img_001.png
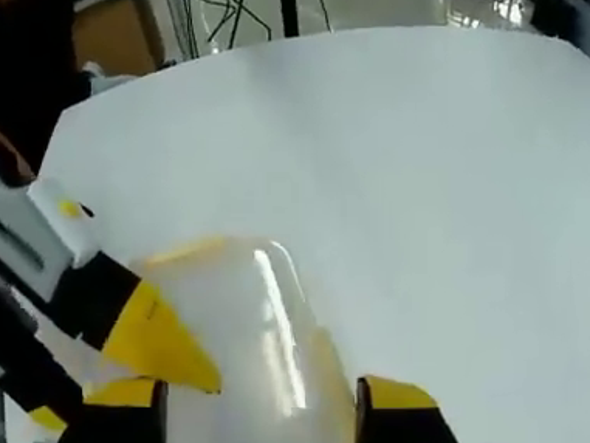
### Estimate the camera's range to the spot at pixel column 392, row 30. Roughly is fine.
47 cm.

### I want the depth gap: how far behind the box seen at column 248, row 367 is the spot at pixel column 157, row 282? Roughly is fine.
4 cm.

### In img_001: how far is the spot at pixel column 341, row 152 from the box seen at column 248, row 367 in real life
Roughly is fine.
20 cm.

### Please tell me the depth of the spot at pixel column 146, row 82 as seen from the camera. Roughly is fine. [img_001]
40 cm.

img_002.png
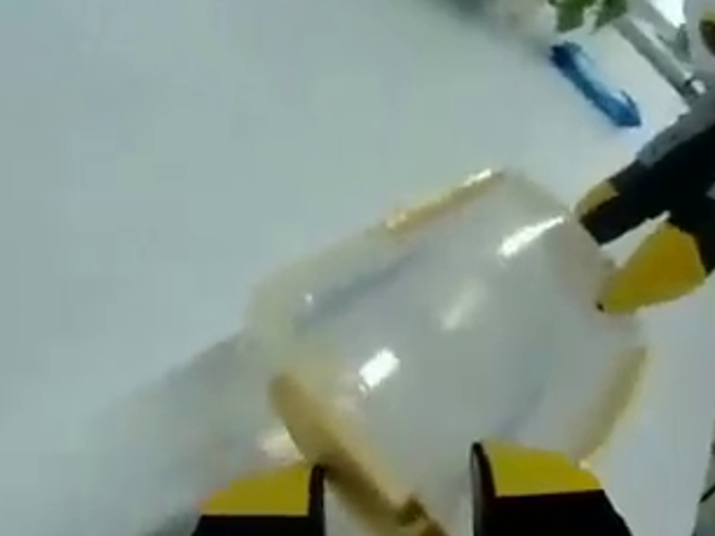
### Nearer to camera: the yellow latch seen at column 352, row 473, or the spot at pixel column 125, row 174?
The yellow latch seen at column 352, row 473.

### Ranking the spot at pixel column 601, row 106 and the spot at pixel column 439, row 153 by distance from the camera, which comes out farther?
The spot at pixel column 601, row 106.

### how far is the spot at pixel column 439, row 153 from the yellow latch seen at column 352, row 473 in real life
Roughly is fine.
28 cm.

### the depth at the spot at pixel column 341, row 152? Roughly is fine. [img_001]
29 cm.

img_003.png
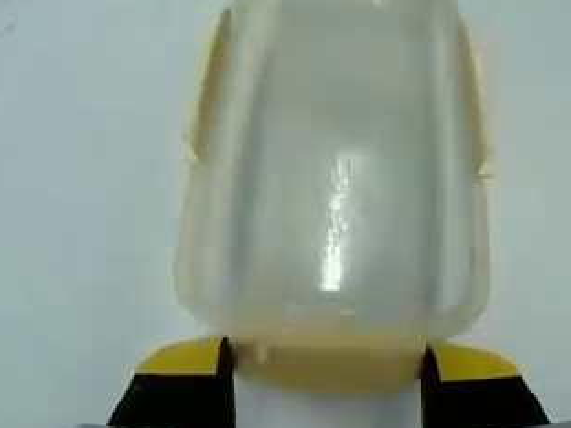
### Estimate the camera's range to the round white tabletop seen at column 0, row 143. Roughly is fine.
25 cm.

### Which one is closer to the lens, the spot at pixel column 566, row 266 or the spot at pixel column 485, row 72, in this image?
The spot at pixel column 566, row 266.

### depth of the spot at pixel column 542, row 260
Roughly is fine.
18 cm.

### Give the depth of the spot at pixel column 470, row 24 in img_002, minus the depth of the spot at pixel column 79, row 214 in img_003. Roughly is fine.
34 cm.

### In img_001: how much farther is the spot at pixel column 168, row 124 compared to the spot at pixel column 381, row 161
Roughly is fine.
5 cm.

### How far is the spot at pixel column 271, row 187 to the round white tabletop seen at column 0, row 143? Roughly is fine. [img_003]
24 cm.

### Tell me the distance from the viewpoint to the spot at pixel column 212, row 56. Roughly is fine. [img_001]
43 cm.

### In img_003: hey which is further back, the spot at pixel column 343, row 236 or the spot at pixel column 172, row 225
The spot at pixel column 172, row 225.

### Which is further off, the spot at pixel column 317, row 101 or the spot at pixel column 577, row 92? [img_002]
The spot at pixel column 577, row 92.

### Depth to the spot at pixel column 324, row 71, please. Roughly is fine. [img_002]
33 cm.

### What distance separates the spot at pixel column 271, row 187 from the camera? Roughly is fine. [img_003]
19 cm.

